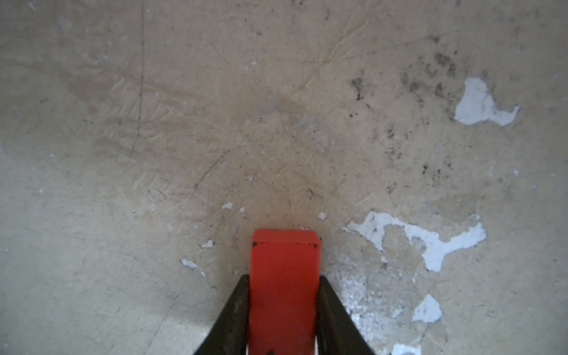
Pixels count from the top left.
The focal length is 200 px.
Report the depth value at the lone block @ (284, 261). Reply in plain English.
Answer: It's about 8.2 cm away.
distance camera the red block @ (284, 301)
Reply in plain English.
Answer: Somewhere near 8.2 cm.
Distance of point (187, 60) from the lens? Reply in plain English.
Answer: Maybe 9.1 cm.
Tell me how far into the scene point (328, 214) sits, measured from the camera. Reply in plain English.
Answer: Close to 9.7 cm.
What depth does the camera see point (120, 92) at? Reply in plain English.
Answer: 9.2 cm, roughly.
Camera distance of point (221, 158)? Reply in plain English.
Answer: It's 9.4 cm away.
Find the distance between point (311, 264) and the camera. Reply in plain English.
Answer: I'd say 8.3 cm.
